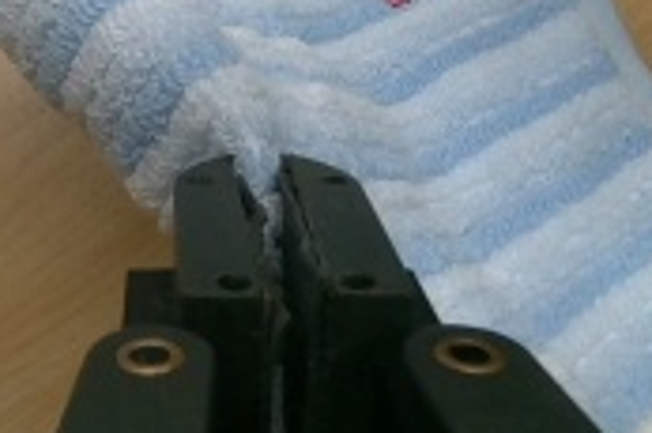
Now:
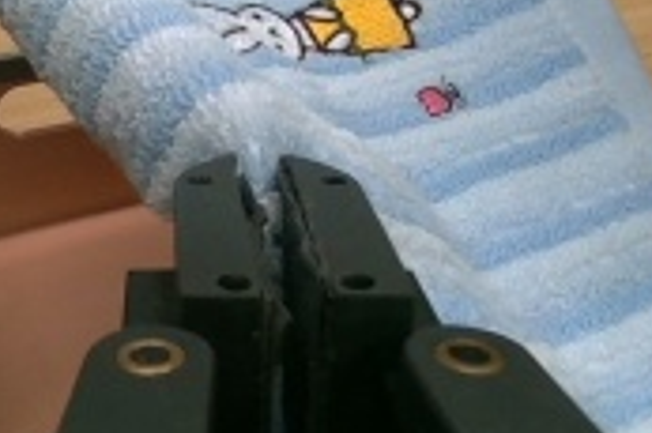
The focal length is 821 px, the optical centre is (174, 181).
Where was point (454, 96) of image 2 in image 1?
moved
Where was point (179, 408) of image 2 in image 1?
on the gripper
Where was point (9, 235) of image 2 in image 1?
out of view
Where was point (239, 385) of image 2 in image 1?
on the gripper
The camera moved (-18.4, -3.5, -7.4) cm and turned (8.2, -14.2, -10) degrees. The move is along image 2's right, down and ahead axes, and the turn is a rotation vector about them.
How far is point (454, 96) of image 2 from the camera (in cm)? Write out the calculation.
In image 1: it moved, so can't triangulate
Depth ~ 18.2 cm
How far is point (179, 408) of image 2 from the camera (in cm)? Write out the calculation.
In image 1: it moves with the camera, so can't triangulate
Depth ~ 6.3 cm
